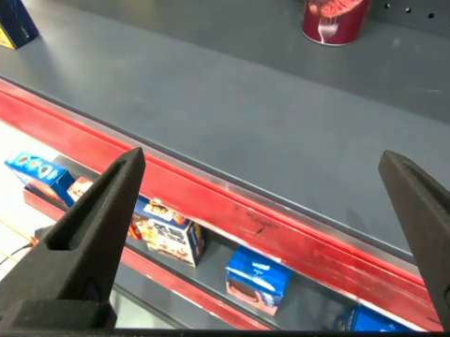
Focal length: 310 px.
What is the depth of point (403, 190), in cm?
10.6
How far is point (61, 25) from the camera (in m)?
0.376
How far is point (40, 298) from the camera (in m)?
0.063
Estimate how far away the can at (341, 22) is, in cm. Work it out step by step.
Actual size ≈ 6.7 cm
Edges: (303, 22), (362, 22)
Apparent size = 362 − 303 = 59 px
Depth = focal length × actual size / apparent size = 310 × 6.7 / 59 = 35.2 cm
